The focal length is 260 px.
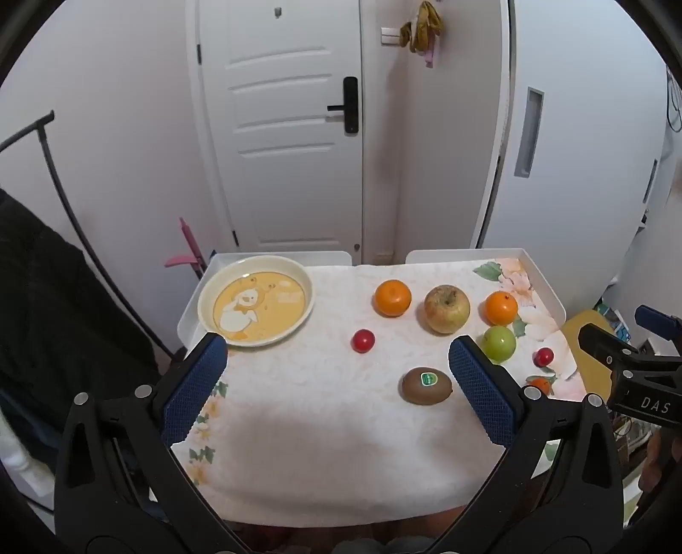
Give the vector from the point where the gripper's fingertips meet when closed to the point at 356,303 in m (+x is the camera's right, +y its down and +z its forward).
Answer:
(0.027, 0.035, 0.298)

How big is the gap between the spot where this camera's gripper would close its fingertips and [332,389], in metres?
0.224

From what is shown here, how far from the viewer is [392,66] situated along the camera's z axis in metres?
0.906

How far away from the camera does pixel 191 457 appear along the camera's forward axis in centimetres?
22.0

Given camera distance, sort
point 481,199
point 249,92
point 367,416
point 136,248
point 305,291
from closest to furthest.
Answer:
point 367,416 → point 305,291 → point 481,199 → point 136,248 → point 249,92

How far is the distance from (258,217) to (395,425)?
1324 mm

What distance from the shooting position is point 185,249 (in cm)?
103.9

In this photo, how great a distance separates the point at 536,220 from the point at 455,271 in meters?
0.291

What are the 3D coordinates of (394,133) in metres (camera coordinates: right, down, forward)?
(0.254, -0.599, 1.112)

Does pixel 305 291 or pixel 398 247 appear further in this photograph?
pixel 398 247

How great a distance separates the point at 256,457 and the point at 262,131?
1241mm

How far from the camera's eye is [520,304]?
1.313ft

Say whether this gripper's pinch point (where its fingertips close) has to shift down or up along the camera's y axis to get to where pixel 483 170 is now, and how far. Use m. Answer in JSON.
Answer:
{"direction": "up", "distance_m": 0.224}

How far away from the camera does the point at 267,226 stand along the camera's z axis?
1.438 meters

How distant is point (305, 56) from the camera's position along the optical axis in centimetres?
88.2

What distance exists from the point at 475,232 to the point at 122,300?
83.2 centimetres

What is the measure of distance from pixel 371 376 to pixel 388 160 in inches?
43.44

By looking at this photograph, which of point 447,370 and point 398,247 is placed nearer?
point 447,370

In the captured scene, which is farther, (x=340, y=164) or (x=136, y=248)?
(x=340, y=164)

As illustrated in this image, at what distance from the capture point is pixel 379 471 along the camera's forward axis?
0.726 feet

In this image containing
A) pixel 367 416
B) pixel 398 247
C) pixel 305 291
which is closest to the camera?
pixel 367 416

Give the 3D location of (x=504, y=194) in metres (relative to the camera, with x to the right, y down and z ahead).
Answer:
(0.352, -0.144, 0.472)

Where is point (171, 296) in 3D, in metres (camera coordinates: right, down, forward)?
(-0.699, 0.147, 0.928)

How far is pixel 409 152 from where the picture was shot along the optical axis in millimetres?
1030

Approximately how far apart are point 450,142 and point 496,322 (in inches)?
19.23

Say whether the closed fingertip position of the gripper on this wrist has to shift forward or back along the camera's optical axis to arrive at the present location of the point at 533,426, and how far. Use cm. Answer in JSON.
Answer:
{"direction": "back", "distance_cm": 8.3}

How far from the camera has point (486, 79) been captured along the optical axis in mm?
366
